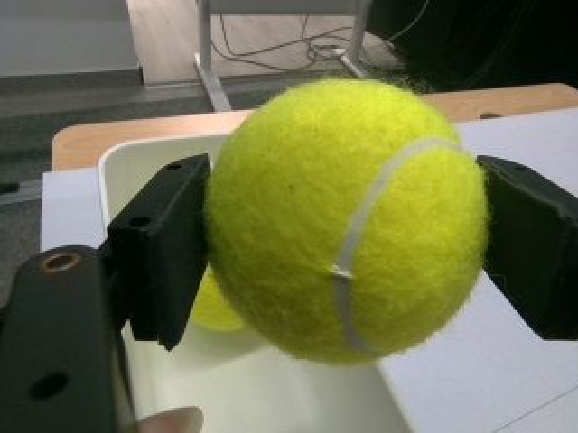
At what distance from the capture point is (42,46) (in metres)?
1.428

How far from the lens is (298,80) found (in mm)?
1913

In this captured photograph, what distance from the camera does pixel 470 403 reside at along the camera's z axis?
9.21 inches

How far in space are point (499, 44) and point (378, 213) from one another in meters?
1.753

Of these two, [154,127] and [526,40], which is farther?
[526,40]

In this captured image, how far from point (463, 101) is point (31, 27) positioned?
57.77 inches

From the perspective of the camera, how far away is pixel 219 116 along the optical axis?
18.30 inches

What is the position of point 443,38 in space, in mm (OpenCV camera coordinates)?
(718, -826, 1761)

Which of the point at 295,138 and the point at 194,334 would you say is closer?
the point at 295,138

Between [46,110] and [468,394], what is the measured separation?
1683 mm

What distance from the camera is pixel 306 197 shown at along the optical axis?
0.235 feet

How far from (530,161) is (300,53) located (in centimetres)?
190.0

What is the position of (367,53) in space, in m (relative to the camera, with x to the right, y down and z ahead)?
(0.454, -0.939, 2.214)

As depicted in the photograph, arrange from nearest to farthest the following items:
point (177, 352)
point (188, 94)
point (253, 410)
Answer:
point (253, 410)
point (177, 352)
point (188, 94)

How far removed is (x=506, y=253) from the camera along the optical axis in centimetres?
8.4

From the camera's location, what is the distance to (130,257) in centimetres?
7.3

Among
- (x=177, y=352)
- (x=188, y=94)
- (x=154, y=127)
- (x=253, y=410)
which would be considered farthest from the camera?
(x=188, y=94)

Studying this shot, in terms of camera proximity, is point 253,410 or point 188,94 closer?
point 253,410

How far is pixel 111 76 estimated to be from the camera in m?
1.590

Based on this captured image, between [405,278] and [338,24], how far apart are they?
275.3 centimetres

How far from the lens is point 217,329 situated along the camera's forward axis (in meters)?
0.230

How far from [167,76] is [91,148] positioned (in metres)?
1.496

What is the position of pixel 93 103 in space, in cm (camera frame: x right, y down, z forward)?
(-75.3, -43.6, 155.0)
